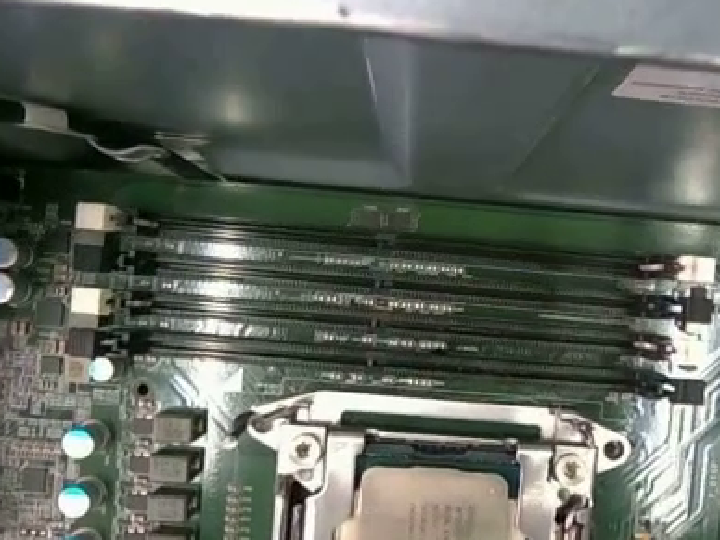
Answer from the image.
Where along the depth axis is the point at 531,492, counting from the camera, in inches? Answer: 7.3
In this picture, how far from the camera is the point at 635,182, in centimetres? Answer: 15.4
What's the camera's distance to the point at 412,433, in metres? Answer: 0.191
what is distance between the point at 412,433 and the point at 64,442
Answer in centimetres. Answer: 8.8
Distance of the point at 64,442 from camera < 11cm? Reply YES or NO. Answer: NO.
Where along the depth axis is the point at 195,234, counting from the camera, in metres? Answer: 0.197
